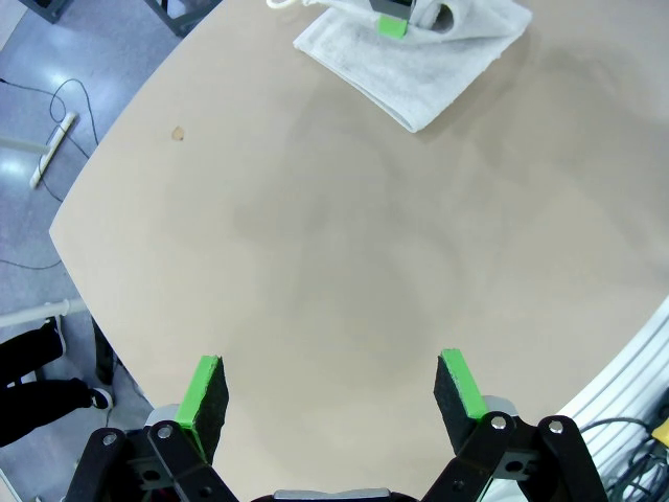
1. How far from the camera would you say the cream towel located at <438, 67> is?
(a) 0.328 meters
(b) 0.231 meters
a
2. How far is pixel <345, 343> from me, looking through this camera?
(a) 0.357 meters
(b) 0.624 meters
a
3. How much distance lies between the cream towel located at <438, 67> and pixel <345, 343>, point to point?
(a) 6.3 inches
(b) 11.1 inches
b
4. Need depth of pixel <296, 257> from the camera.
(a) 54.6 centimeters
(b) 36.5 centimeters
b
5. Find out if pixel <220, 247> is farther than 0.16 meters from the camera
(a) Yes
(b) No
a
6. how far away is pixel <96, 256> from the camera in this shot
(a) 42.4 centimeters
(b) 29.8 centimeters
a
